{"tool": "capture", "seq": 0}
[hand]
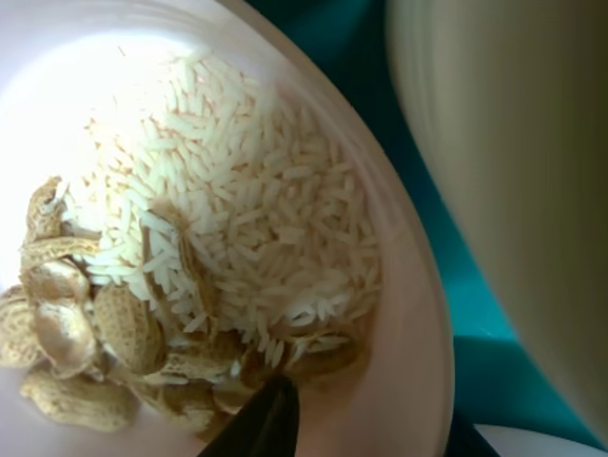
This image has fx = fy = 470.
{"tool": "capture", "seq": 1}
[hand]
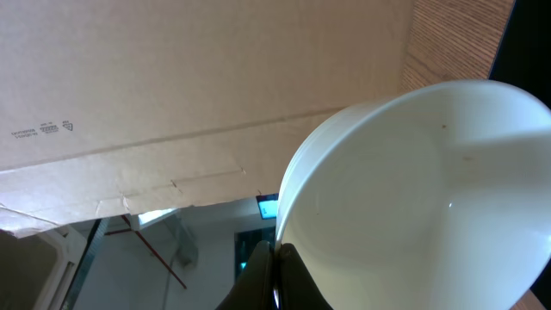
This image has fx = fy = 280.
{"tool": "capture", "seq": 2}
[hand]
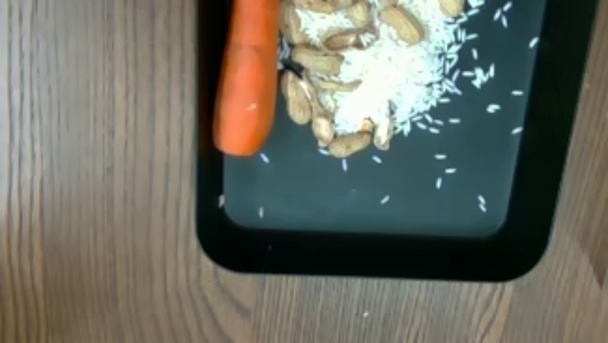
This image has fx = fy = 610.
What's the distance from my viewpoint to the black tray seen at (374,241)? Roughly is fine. about 35cm
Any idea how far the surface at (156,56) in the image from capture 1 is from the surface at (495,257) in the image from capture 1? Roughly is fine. about 34cm
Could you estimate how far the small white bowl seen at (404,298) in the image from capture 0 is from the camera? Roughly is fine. about 8cm
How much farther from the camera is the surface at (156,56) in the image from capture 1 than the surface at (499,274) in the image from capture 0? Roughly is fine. 22cm
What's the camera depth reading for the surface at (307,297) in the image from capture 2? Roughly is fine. about 37cm
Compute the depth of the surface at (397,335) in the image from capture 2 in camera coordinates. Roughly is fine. about 37cm
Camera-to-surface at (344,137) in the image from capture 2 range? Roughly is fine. about 33cm
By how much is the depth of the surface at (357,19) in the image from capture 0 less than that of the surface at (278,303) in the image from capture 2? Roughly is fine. 28cm
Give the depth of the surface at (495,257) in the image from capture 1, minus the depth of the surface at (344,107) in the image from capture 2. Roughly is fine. -20cm
